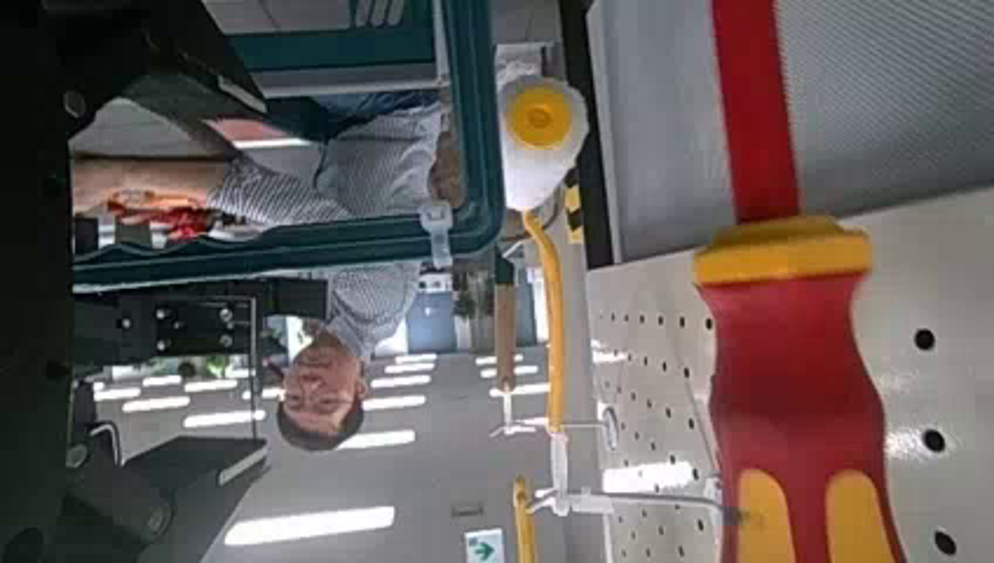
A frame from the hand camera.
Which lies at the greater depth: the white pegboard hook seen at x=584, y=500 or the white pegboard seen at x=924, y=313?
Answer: The white pegboard hook
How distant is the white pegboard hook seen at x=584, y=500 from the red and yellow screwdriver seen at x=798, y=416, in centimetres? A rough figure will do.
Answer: 20 cm
